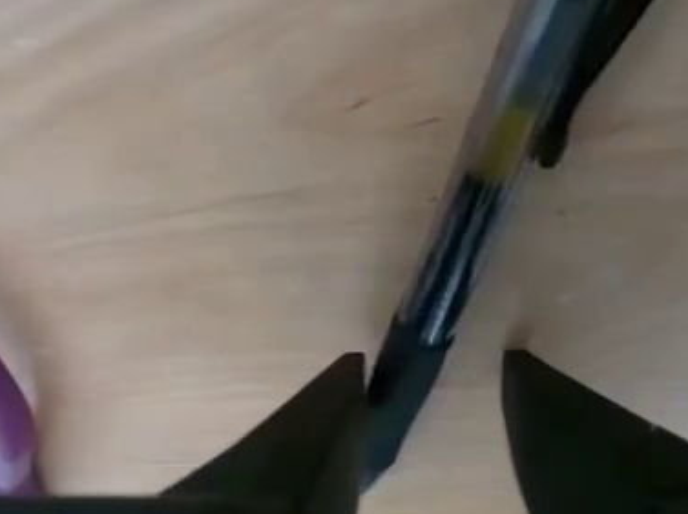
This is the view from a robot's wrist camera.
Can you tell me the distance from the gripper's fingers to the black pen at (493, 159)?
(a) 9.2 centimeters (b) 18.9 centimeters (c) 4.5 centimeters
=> (c)
